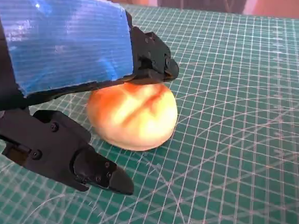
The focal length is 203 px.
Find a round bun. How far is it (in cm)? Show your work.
Position in the image: (134, 116)
Opposite edges: (87, 115), (176, 118)
Size in pixels = √((176 − 87)² + (118 − 115)²) = 89 px
True size ≈ 7.4 cm
Distance from the camera = focal length × true size ÷ size in pixels = 203 × 7.4 ÷ 89 = 16.9 cm
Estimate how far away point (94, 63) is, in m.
0.073
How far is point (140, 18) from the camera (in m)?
0.321
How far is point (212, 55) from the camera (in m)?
0.249
